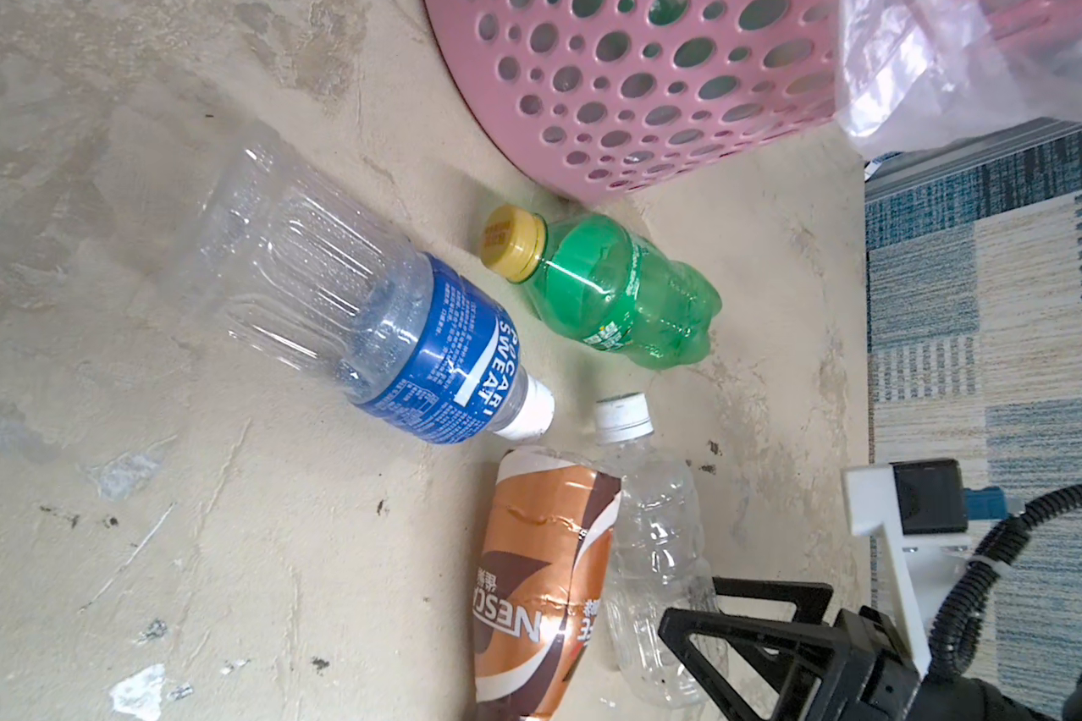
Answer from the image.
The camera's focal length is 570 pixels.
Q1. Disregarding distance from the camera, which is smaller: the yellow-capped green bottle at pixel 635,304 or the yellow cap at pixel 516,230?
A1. yellow cap

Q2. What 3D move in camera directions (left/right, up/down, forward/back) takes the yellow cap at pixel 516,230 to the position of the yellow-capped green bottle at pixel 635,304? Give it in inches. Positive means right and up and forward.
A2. (2.4, -0.9, 1.2)

